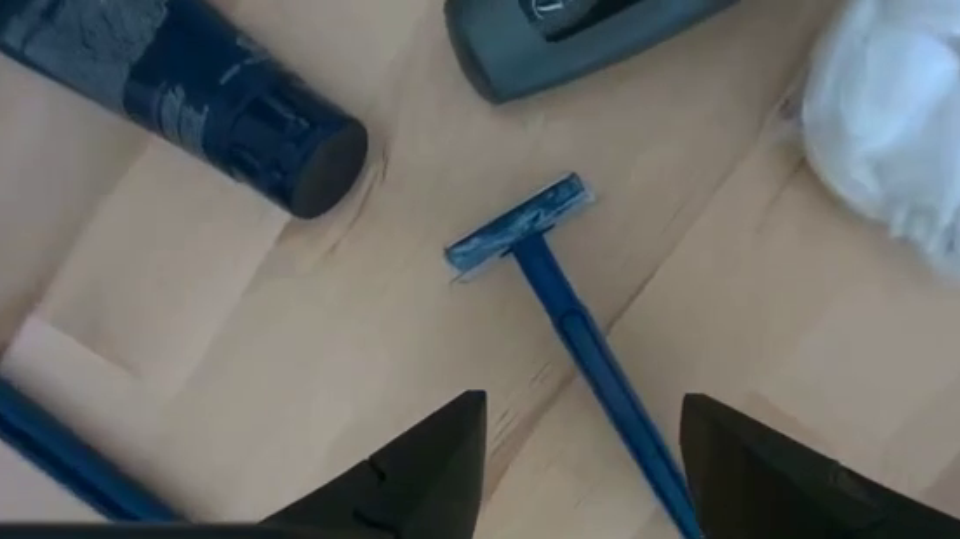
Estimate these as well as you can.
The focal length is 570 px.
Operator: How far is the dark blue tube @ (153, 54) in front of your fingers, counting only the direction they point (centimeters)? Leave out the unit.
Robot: 4.7
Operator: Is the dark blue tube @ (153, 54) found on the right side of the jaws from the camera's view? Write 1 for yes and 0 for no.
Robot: 0
